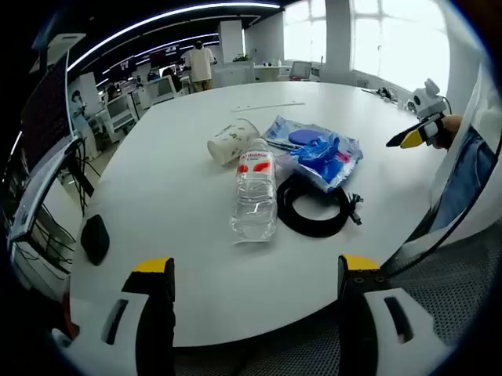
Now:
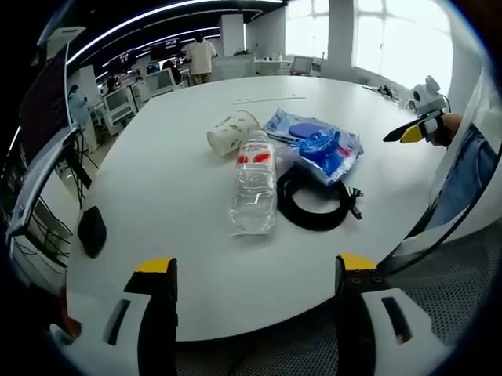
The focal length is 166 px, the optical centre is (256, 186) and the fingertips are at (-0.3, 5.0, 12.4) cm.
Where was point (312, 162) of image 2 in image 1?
[311, 170]
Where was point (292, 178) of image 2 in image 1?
[292, 185]
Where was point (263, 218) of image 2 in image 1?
[264, 226]
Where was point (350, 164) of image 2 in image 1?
[349, 169]
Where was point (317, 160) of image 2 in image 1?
[316, 168]
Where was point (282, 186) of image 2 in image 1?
[282, 194]
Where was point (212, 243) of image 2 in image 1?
[214, 250]
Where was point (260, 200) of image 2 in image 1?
[259, 209]
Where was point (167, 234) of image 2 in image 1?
[168, 241]
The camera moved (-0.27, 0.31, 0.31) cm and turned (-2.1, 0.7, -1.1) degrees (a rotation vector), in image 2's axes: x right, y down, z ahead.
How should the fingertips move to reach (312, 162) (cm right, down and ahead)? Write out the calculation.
Same point in image 1: (311, 170)
Lens distortion: small
With the camera's turn undone = (311, 170) rotated by (2.1, -0.7, 1.1) degrees = (309, 165)
Parallax in x = 309 - 312 = -3 px, too small to triangulate
Depth by eye ≈ 20.7 cm
Right of the camera ≈ 7.3 cm
Down from the camera ≈ -3.0 cm
From the fingertips = (right, down, depth) - fingertips = (7.3, -3.0, 20.7) - (-0.3, 5.0, 12.4) = (7.6, -8.0, 8.3) cm
Between the fingers? no
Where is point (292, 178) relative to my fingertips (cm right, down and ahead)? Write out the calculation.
Same point in image 1: (292, 185)
Lens distortion: small
With the camera's turn undone = (292, 185) rotated by (2.1, -0.7, 1.1) degrees = (290, 180)
Parallax in x = 290 - 292 = -2 px, too small to triangulate
Depth by eye ≈ 24.6 cm
Right of the camera ≈ 5.5 cm
Down from the camera ≈ -1.2 cm
From the fingertips = (right, down, depth) - fingertips = (5.5, -1.2, 24.6) - (-0.3, 5.0, 12.4) = (5.8, -6.2, 12.2) cm
Between the fingers? no
